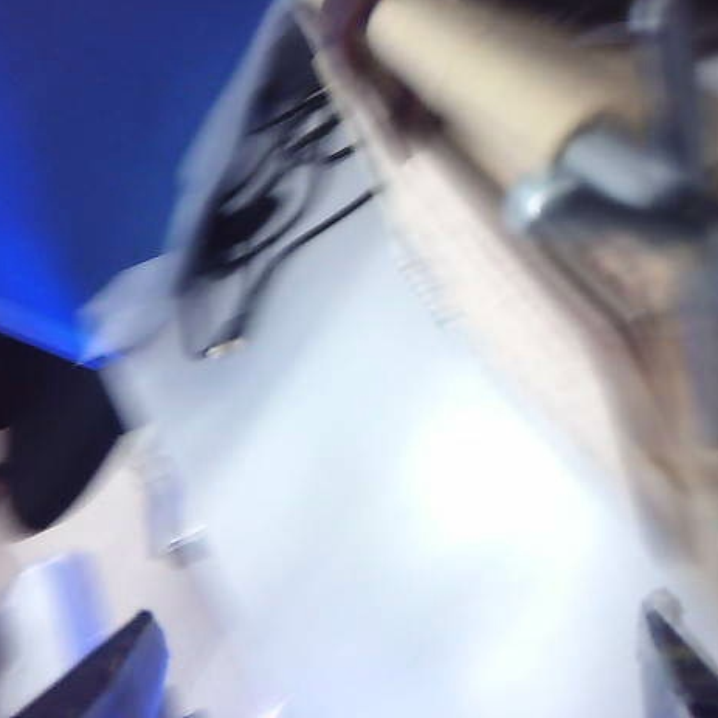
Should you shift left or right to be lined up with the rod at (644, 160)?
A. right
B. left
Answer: A
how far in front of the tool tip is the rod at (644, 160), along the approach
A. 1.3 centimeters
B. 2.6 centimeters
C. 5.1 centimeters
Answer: B
